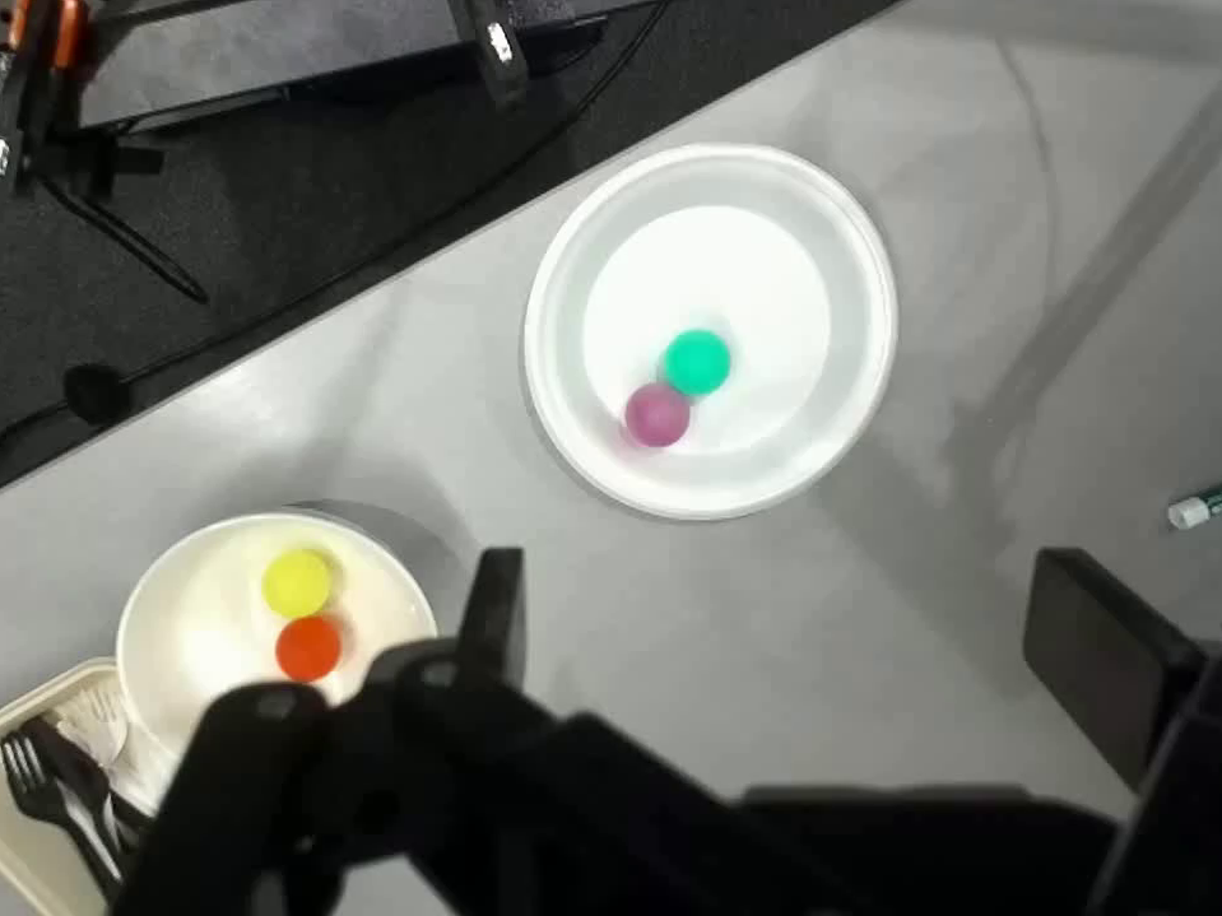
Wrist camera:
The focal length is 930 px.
Q: How wide must the gripper open to fit around the yellow ball @ 296,586?
A: 4.0 cm
Q: Is the green ball @ 697,353's width under 7 cm? Write 1 for yes and 0 for no.
A: 1
Q: need width of the white bowl @ 720,242
A: 22.1 cm
Q: What distance separates the green ball @ 697,353 from the camera?
A: 54.0 cm
